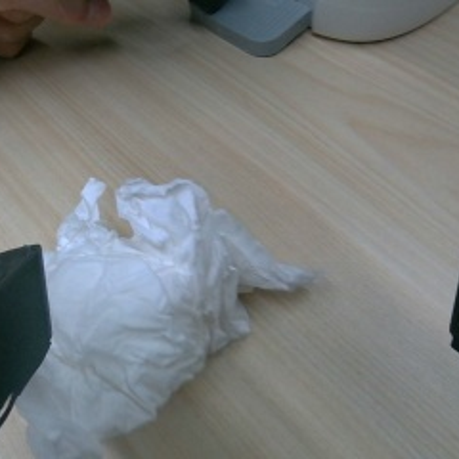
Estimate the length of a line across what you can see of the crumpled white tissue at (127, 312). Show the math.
Real size ≈ 7.5 cm
Edge pixels: (58, 232), (188, 382)
Apparent size = sqrt((188 - 58)^2 + (382 - 232)^2) = 198 px
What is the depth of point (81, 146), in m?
0.203
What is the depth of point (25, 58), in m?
0.236
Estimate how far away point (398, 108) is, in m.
0.209
